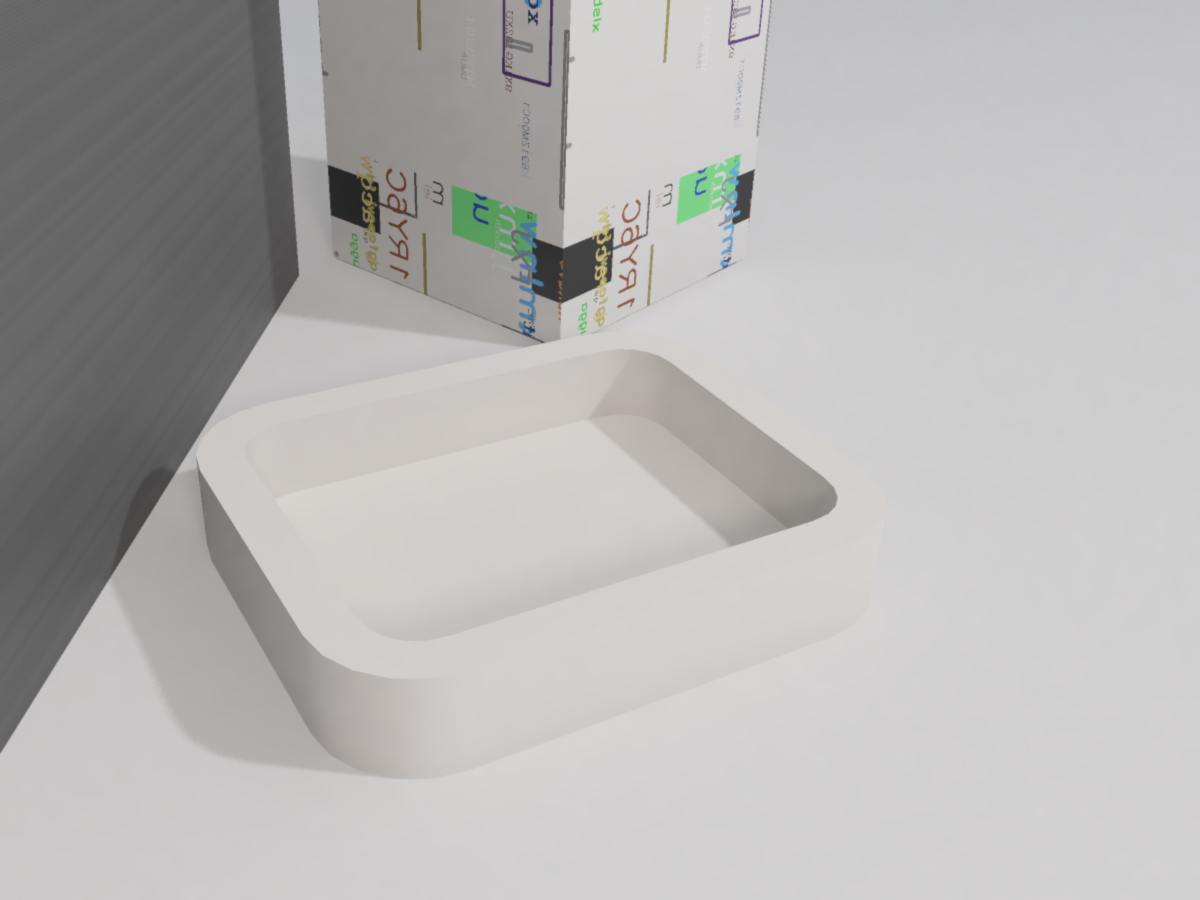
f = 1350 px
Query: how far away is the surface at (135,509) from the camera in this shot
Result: Roughly 0.216 m
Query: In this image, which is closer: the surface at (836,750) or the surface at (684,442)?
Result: The surface at (836,750)
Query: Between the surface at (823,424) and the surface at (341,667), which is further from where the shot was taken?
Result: The surface at (823,424)
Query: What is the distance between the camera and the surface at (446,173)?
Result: Roughly 0.282 m
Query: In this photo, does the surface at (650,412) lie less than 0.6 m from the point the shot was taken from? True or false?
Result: True
